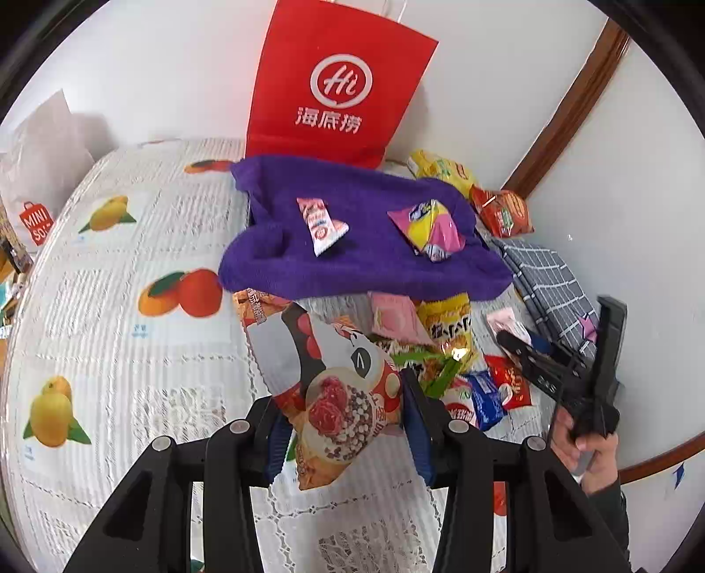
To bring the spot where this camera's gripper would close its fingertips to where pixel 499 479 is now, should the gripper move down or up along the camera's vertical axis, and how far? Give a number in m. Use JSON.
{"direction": "down", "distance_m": 0.017}

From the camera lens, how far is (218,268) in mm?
232

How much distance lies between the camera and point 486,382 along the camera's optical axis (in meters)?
0.24

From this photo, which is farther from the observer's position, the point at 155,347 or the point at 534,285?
the point at 534,285

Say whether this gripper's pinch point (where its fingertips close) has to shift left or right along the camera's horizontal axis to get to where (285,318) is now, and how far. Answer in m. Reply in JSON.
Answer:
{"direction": "left", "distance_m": 0.021}

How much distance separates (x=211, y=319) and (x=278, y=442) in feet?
0.52

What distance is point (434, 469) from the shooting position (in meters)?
0.06

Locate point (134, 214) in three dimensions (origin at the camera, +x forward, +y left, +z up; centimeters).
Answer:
(23.3, 25.4, 11.0)

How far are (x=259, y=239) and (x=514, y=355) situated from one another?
11.13 inches

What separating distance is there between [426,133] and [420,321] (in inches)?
18.30

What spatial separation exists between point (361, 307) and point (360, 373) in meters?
0.17

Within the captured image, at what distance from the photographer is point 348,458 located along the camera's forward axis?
3.22 inches

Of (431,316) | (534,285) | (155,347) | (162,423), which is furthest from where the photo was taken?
(534,285)

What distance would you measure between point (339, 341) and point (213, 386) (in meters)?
0.14

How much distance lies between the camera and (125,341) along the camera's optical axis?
0.17m

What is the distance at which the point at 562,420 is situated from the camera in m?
0.20

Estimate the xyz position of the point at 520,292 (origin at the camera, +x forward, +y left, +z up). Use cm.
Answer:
(37.2, -27.5, 2.3)

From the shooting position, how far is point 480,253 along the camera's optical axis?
35.5cm

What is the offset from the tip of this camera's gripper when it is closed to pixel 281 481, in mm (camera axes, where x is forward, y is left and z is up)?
(21, 45, -83)

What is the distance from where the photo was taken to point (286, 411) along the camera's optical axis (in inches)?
3.11

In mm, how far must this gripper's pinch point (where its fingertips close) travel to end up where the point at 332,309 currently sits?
124

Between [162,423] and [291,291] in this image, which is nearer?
[162,423]

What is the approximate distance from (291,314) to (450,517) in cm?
7.8

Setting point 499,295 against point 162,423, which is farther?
point 499,295

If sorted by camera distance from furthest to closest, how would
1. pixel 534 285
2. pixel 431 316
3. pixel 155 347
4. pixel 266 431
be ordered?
pixel 534 285 → pixel 431 316 → pixel 155 347 → pixel 266 431

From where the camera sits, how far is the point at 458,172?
48.3cm

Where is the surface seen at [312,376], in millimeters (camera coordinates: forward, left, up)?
(83, 11, -22)
